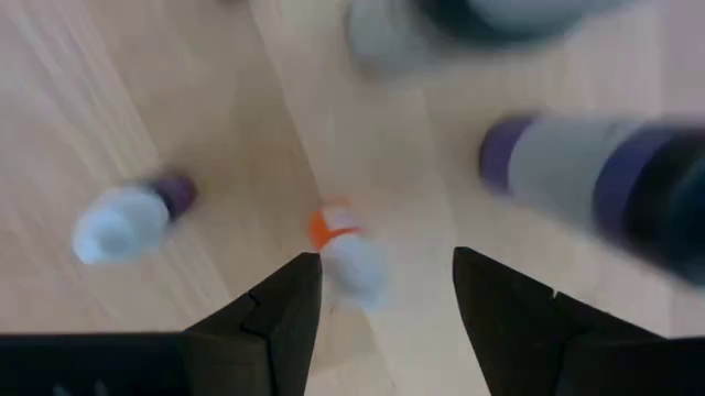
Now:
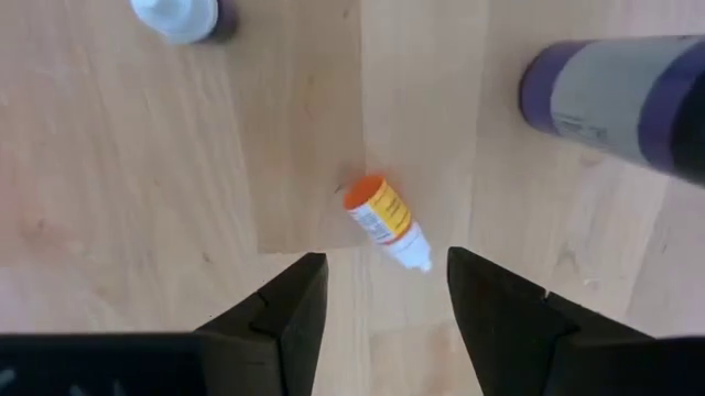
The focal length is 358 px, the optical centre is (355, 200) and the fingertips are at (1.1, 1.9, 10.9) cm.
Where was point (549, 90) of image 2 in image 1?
[505, 164]
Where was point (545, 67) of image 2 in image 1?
[496, 141]
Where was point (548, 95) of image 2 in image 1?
[504, 168]
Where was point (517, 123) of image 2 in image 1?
[481, 189]
